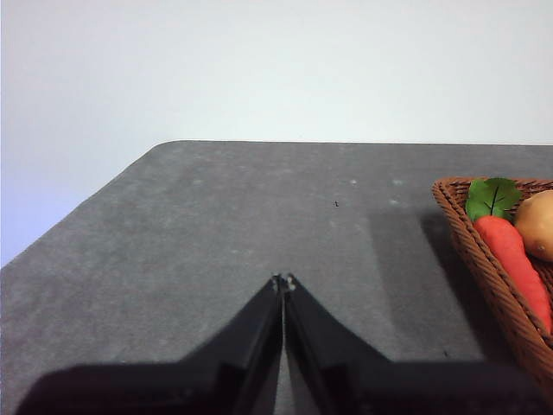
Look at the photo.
Input: Where along the depth axis is pixel x=12, y=382, counting from the camera?
A: 0.154 m B: 0.267 m
Output: B
Input: Compute the depth difference, pixel x=221, y=20 minus pixel x=515, y=360.
A: 0.407 m B: 0.247 m
Output: A
Input: I'm trying to figure out if pixel x=181, y=280 or pixel x=12, y=136 is closer to the camera. Which?
A: pixel x=12, y=136 B: pixel x=181, y=280
Output: B
